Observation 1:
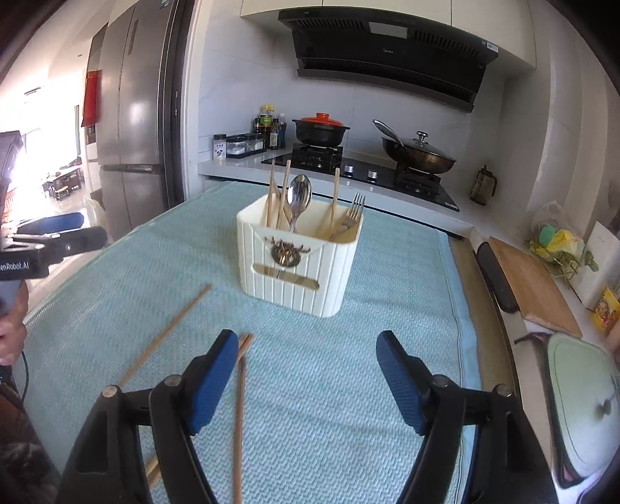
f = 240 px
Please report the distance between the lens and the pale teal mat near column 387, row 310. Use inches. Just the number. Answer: 14.1
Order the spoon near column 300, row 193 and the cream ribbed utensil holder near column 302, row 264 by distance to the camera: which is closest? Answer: cream ribbed utensil holder
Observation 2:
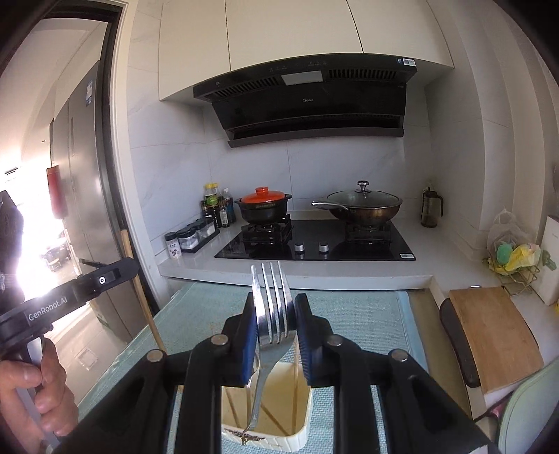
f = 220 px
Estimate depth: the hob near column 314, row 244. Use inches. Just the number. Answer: 32.5
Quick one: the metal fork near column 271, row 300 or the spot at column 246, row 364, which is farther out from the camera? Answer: metal fork near column 271, row 300
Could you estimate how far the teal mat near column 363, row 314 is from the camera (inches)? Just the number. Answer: 20.6
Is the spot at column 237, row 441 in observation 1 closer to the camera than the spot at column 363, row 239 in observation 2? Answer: yes
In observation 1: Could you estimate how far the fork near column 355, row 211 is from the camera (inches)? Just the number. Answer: 14.0
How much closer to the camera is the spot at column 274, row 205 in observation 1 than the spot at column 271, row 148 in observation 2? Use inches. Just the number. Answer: 27.4
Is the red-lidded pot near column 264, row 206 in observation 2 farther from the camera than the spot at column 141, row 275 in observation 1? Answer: yes
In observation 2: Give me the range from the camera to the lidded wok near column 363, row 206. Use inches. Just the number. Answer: 27.0
